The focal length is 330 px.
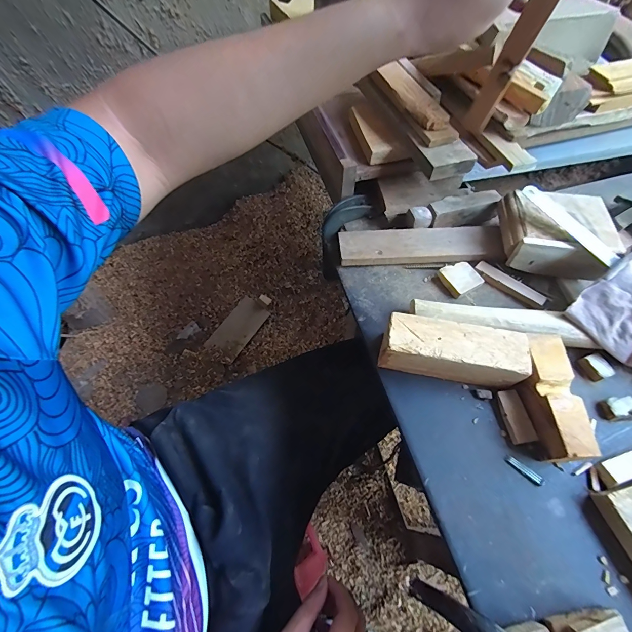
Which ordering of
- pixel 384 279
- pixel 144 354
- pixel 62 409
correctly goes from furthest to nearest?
1. pixel 144 354
2. pixel 384 279
3. pixel 62 409

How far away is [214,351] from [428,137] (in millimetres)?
855

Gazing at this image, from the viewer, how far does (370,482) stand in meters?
0.883

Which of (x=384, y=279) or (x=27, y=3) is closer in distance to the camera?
(x=384, y=279)

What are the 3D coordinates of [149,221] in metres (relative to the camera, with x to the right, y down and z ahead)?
(-0.589, -0.334, 1.165)

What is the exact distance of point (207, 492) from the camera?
15.10 inches

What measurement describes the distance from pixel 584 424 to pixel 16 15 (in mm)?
1170

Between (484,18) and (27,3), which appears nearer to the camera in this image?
(484,18)

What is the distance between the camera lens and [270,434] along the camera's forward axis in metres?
0.444

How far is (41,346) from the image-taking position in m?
0.203

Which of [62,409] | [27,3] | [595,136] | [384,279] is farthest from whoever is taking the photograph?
[27,3]

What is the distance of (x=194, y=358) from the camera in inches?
40.29

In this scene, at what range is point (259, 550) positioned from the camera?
0.364 metres

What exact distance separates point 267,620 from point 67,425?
328mm

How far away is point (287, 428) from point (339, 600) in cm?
19.0

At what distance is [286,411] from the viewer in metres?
0.462

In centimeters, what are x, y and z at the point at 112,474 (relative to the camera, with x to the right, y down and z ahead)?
(-15.1, 11.8, 24.5)

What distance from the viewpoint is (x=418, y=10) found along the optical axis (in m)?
0.235

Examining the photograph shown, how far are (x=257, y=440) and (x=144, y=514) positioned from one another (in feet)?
0.543

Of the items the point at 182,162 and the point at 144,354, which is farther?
the point at 144,354

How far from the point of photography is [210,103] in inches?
9.86

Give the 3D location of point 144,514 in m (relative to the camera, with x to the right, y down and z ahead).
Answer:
(-0.149, 0.172, 0.286)

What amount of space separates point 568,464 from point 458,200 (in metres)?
0.301
